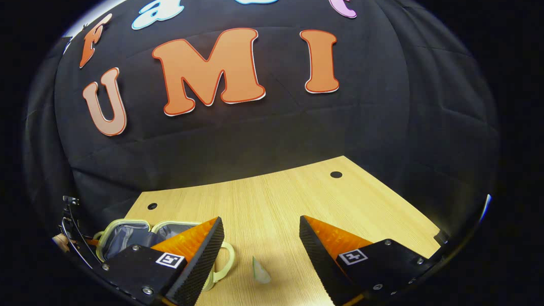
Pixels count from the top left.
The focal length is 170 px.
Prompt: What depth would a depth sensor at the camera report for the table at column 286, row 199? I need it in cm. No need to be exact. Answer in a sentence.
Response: Measured from the camera, the table at column 286, row 199 is 57 centimeters away.

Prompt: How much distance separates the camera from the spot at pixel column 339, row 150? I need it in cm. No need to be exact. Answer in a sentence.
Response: In this image, the depth of the spot at pixel column 339, row 150 is roughly 77 centimeters.

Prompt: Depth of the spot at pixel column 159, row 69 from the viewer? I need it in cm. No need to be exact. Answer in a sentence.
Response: Looking through the camera, the spot at pixel column 159, row 69 is about 37 centimeters away.

